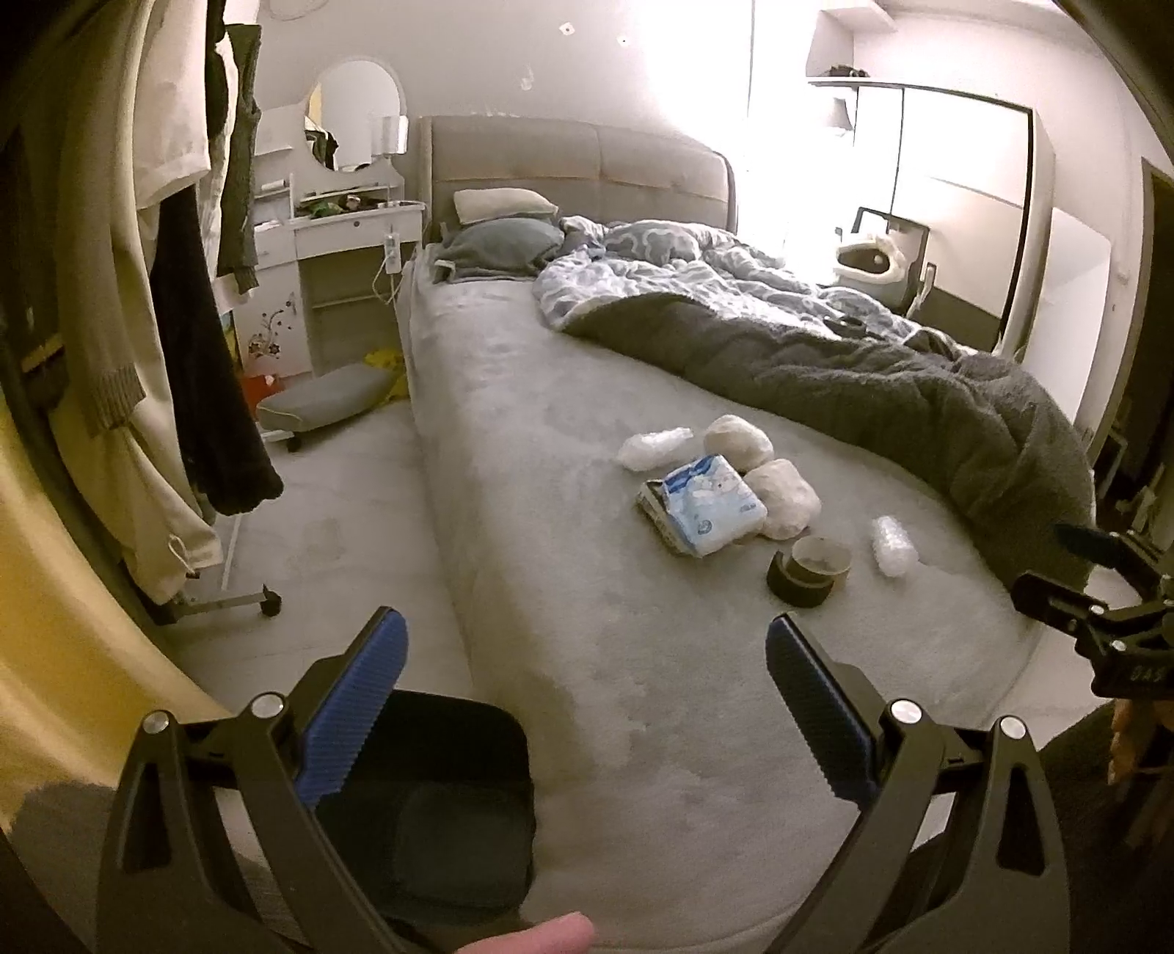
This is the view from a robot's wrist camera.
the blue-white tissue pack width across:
2.9 in
